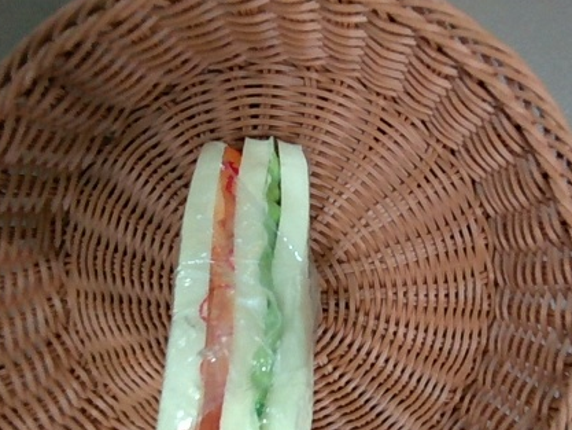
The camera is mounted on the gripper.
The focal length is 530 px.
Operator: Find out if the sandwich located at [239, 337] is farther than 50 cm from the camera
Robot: nope
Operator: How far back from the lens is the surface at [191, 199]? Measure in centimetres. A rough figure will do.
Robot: Roughly 22 cm from the viewpoint.
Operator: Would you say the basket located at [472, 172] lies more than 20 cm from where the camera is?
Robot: yep
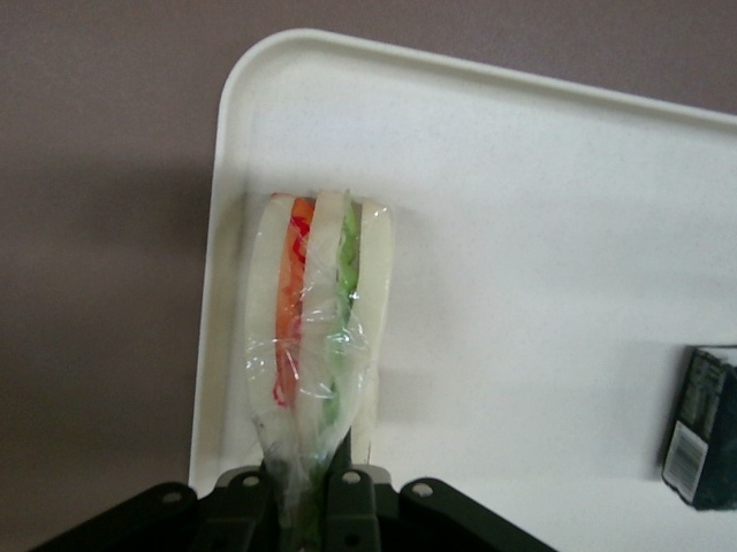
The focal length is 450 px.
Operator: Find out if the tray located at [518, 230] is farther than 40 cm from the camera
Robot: nope
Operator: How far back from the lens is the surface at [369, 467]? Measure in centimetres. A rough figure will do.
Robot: Roughly 12 cm from the viewpoint.
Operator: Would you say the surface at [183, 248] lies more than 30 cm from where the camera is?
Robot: nope
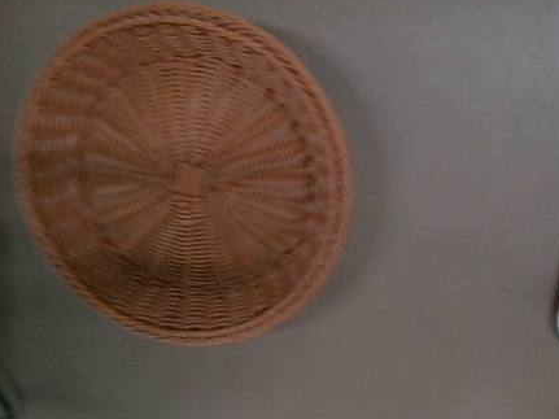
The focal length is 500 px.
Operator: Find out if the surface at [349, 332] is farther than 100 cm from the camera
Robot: nope
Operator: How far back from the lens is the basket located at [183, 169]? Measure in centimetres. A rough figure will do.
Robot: Roughly 48 cm from the viewpoint.
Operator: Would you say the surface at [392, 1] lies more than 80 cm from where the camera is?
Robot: nope
